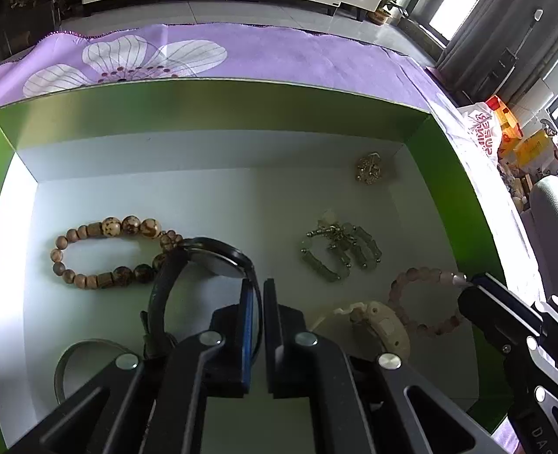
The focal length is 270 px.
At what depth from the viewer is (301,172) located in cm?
18.7

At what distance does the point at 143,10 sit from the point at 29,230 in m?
1.566

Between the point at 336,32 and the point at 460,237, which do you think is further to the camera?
the point at 336,32

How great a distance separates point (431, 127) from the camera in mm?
158

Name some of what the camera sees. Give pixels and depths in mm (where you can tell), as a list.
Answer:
- brown wooden bead bracelet (104,250)
- pink bead bracelet (423,304)
- black watch (209,259): 119 mm
- grey bangle (82,356)
- gold ornament (370,167): 196 mm
- green jade bracelet (340,250)

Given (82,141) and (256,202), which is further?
(256,202)

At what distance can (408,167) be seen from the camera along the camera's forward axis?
185mm

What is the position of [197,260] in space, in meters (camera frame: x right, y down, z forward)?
(-0.038, 0.016, 0.120)

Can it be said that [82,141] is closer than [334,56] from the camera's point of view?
Yes

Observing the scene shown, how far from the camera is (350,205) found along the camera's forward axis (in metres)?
0.190

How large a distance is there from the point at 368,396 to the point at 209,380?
0.156ft

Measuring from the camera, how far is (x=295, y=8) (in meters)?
1.381

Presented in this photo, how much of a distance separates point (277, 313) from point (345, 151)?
13.0 centimetres

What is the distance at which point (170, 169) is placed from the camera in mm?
157

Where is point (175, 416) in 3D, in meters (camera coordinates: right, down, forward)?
(-0.023, 0.044, 0.048)

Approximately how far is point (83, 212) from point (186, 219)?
2.63 inches

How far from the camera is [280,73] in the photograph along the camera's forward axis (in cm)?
24.2

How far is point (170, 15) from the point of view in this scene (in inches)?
39.00
